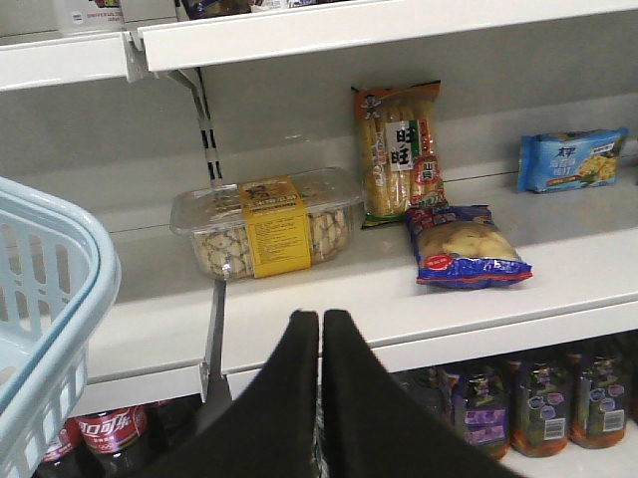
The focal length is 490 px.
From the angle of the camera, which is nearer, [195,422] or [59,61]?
[59,61]

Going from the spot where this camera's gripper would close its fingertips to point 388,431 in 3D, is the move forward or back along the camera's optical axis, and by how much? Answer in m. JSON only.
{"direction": "back", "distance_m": 0.051}

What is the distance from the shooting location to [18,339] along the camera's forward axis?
1.202 feet

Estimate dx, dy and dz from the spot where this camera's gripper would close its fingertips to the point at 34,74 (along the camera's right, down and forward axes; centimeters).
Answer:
(-20.5, -13.7, 23.7)

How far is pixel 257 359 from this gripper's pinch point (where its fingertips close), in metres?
0.366

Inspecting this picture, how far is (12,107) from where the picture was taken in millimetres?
691

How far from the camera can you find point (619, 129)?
73.6 centimetres

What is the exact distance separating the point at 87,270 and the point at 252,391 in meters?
0.241

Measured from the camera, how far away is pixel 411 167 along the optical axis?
27.92 inches

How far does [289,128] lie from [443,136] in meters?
0.244

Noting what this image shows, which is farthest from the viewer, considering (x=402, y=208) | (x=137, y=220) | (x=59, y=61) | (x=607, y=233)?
(x=137, y=220)

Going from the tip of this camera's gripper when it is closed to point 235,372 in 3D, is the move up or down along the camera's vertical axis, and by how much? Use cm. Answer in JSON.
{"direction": "down", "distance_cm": 11.0}

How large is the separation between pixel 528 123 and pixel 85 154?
2.247 ft

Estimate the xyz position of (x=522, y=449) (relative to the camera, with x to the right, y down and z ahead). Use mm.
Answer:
(274, 308, 674)

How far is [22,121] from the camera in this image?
0.701 metres

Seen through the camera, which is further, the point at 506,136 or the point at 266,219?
the point at 506,136

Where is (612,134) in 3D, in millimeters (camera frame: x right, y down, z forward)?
(426, -127, 726)

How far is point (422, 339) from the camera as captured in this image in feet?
1.559

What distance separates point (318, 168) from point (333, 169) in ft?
0.190

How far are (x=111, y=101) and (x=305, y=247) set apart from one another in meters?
0.361

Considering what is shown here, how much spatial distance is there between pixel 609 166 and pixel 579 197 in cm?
7.2

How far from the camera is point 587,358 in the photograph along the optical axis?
63.8 cm

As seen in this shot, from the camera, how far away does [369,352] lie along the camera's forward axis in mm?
95

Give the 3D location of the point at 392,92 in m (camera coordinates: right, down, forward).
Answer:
(0.104, -0.188, 0.713)

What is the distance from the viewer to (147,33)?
341 millimetres

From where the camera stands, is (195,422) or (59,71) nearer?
(59,71)

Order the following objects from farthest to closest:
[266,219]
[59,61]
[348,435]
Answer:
[266,219], [59,61], [348,435]
